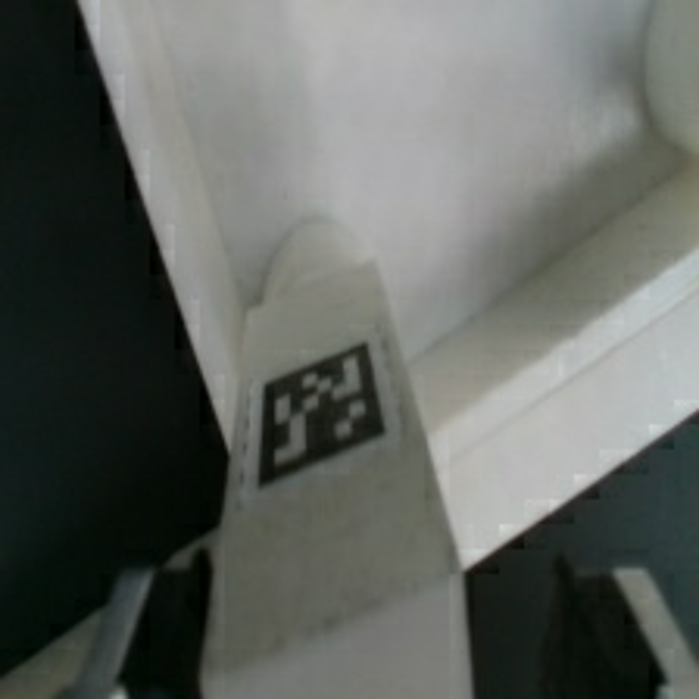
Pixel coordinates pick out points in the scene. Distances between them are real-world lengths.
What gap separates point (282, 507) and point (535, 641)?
5.64 inches

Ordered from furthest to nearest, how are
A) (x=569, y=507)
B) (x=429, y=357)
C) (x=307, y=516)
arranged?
(x=569, y=507) → (x=429, y=357) → (x=307, y=516)

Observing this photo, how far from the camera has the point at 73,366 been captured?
13.9 centimetres

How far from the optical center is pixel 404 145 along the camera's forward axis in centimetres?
13.4

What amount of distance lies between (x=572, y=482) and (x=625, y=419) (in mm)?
17

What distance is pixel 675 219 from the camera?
0.439 ft

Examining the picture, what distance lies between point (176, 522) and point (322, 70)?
9.0 cm

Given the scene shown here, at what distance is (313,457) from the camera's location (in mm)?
74

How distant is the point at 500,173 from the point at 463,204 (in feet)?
0.04

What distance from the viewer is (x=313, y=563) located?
0.06 metres

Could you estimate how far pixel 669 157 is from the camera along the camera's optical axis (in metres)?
0.14

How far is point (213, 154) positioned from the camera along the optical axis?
12.8 centimetres

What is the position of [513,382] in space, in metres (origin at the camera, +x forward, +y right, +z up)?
(0.125, 0.040, -0.005)

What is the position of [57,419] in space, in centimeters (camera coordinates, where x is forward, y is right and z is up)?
(14.2, -8.5, -1.2)

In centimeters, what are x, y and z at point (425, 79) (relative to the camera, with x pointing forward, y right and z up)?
(13.1, 1.9, 3.9)

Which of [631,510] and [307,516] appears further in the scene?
[631,510]

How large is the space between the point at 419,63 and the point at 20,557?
0.14 meters

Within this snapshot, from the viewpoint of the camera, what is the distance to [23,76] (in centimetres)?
12.2

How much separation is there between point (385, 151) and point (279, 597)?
8.9 cm

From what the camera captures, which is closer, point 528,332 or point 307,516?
point 307,516

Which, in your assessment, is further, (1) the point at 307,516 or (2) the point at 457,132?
(2) the point at 457,132

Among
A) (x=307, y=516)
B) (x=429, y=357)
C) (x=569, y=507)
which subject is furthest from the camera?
(x=569, y=507)

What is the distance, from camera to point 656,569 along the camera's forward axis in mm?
179
